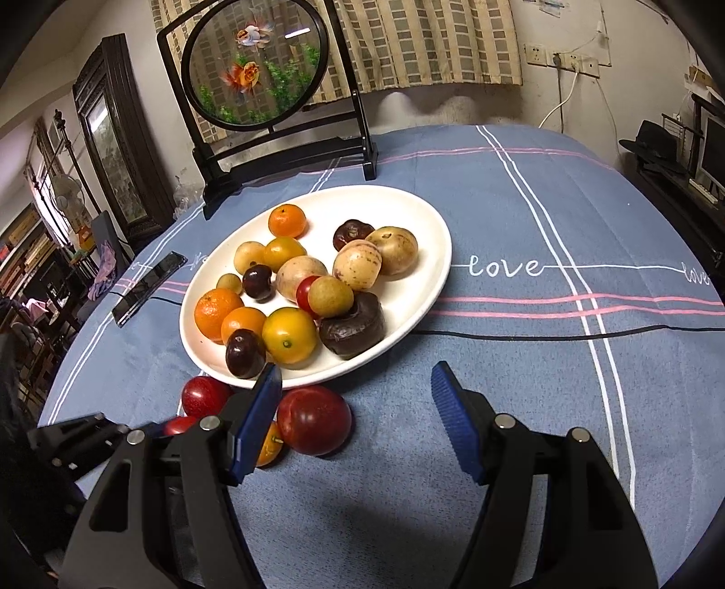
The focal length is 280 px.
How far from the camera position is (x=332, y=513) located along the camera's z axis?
116mm

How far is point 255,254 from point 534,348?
253 mm

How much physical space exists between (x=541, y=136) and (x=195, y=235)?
68.1cm

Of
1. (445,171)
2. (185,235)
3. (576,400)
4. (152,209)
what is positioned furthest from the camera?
(152,209)

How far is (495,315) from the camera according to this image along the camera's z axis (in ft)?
0.586

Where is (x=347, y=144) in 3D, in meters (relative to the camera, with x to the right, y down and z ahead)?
(-0.021, -0.268, 0.443)

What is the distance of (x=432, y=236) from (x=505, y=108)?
0.975 m

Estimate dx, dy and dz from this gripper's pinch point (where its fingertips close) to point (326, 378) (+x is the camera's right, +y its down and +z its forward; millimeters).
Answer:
(-19, 9, 18)

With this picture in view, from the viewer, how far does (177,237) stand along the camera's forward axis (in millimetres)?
451

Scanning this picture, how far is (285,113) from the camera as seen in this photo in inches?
16.05

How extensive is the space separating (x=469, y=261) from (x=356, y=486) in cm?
19.0

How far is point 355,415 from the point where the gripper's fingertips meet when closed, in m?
0.046

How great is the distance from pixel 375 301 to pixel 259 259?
143 mm

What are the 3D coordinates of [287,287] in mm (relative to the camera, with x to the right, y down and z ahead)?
(-56, -7, 216)

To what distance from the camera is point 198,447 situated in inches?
2.37

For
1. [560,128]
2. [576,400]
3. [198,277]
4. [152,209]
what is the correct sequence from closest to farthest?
[576,400], [198,277], [560,128], [152,209]

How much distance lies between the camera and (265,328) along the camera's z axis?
17.2 centimetres

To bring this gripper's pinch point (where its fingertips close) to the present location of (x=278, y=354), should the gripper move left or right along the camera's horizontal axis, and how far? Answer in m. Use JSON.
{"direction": "left", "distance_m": 0.052}

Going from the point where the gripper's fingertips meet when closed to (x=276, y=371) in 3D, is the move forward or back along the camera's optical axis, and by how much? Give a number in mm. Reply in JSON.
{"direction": "back", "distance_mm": 19}

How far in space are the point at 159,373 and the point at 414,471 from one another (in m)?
0.243

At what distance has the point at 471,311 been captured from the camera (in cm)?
18.8

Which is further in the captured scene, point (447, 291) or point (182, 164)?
point (182, 164)

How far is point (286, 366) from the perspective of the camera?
18.5cm

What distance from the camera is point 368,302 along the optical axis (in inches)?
7.08

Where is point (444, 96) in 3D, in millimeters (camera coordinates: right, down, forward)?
(318, -740, 807)

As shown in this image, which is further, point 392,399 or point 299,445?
point 392,399

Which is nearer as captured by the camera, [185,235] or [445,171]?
[445,171]
